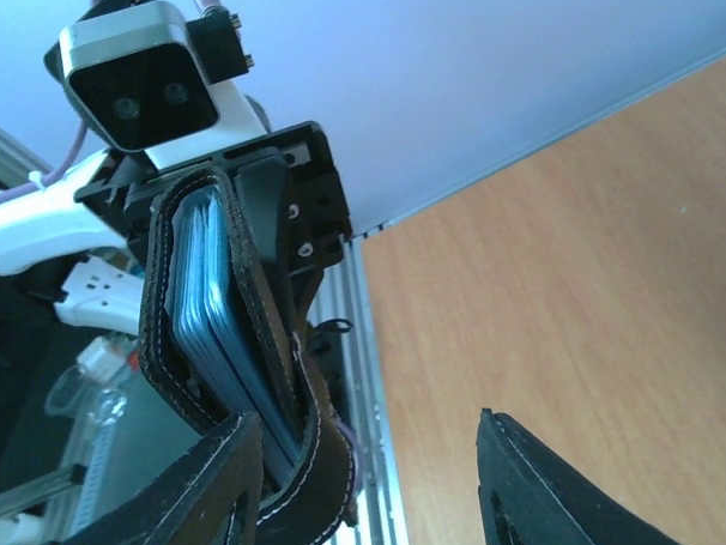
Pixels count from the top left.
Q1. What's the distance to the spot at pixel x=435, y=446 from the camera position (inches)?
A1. 19.8 inches.

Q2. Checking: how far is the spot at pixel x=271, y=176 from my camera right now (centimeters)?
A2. 19.1 centimeters.

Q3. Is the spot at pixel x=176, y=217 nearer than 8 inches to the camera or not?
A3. Yep.

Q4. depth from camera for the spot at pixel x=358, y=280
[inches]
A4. 28.0 inches.

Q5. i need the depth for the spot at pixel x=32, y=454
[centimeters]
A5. 249.1 centimeters.

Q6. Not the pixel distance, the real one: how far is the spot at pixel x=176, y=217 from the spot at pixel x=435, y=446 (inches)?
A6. 17.3 inches.

